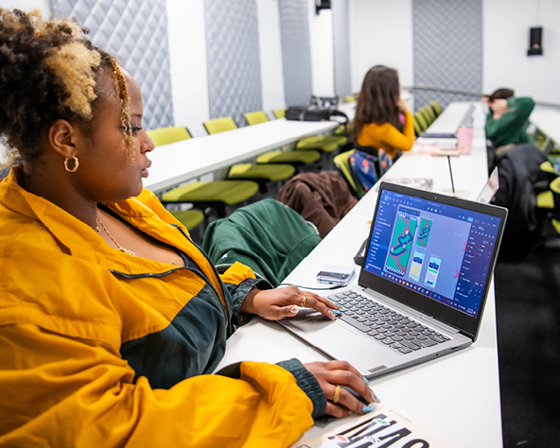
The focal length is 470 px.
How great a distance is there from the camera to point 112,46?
3.64 meters

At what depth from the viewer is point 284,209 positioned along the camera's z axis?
1761 millimetres

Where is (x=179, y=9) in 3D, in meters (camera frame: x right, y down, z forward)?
(-0.95, -2.03, 4.45)

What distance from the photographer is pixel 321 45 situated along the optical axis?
824 cm

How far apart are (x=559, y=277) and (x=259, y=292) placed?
272 cm

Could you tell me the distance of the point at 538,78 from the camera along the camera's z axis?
9304 millimetres

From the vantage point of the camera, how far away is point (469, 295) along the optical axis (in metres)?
0.96

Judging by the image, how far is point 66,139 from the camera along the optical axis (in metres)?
0.70

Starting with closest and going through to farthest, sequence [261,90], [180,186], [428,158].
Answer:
[428,158] < [180,186] < [261,90]

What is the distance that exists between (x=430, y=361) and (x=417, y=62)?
10218 mm

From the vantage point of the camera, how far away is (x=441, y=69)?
9.89 m

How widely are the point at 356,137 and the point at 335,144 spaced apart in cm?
170

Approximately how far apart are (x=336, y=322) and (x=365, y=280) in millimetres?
197

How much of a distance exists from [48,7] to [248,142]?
5.26 feet

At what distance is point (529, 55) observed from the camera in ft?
30.3

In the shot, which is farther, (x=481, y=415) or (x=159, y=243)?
(x=159, y=243)

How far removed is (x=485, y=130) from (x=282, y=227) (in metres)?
4.08

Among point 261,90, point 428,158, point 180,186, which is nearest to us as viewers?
point 428,158

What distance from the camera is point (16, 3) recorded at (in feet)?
9.58

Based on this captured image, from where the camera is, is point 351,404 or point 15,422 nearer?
point 15,422

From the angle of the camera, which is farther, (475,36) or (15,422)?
(475,36)

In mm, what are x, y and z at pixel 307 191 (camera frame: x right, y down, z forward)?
(126, -147, 2110)

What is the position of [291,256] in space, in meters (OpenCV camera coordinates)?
(0.04, 0.12, 1.69)
